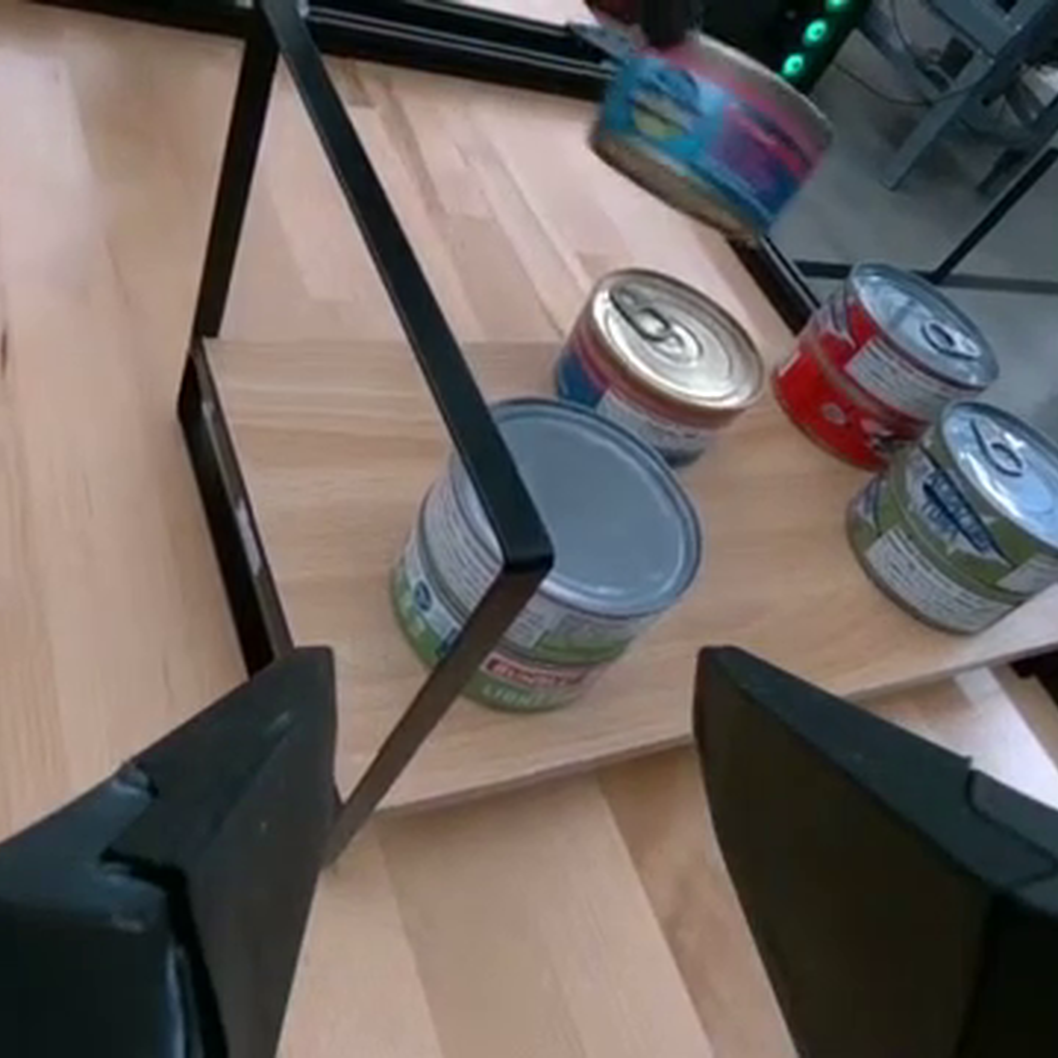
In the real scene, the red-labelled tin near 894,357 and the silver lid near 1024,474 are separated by 7.6 centimeters, point to point.
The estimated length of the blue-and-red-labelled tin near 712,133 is 7.9 centimeters.
